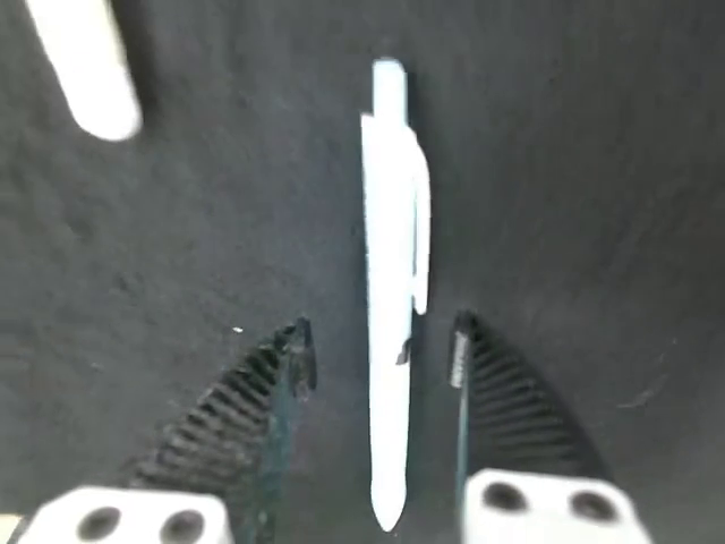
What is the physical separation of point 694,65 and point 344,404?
0.407ft

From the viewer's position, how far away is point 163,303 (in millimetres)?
145

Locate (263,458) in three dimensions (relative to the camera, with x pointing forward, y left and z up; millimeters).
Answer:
(89, 16, -33)

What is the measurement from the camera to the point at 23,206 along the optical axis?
0.434 feet

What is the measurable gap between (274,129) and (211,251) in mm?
38

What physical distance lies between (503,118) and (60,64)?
92mm

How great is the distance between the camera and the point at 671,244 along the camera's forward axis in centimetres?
12.6

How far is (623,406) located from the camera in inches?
6.12

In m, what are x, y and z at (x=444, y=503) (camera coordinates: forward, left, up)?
(0.184, -0.032, -0.085)

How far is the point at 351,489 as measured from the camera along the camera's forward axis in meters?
0.181

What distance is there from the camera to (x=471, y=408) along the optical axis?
9.7 cm

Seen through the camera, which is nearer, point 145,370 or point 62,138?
point 62,138

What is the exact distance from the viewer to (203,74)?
11.3cm

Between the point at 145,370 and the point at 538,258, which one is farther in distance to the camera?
the point at 145,370

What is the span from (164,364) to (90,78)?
0.085 metres

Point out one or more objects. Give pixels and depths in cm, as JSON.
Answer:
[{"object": "pen", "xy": [392, 228], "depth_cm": 12.2}]

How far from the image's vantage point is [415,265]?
0.430ft
